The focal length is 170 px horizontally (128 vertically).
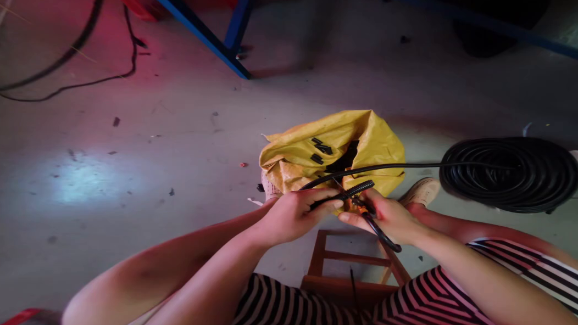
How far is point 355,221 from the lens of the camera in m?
0.23

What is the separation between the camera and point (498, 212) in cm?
50.0

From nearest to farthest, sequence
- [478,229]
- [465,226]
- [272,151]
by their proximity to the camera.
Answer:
[478,229] < [465,226] < [272,151]

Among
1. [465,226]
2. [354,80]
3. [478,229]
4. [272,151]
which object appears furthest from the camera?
[354,80]

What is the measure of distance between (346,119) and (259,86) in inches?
16.50

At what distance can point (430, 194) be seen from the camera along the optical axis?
21.19 inches

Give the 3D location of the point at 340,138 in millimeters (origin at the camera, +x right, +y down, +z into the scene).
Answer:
(169, -109, 570)

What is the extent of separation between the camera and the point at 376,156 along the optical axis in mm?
519

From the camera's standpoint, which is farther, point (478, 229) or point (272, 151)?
point (272, 151)

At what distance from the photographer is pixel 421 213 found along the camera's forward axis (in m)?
0.46

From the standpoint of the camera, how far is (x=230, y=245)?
242 millimetres

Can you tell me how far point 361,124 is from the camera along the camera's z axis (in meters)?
0.54

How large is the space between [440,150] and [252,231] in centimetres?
77.5

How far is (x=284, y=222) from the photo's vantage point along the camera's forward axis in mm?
226

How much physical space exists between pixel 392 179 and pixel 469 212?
0.57m

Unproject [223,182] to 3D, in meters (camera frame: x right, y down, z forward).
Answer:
(-0.239, 0.109, 0.810)

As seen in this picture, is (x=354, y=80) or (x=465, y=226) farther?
(x=354, y=80)

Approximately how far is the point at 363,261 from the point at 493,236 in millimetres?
408

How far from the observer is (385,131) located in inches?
18.00

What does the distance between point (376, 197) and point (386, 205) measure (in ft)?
0.08

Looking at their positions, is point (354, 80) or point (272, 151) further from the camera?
point (354, 80)

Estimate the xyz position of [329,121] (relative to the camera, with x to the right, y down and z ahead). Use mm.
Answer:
(114, -153, 491)

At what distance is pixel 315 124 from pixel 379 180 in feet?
0.98
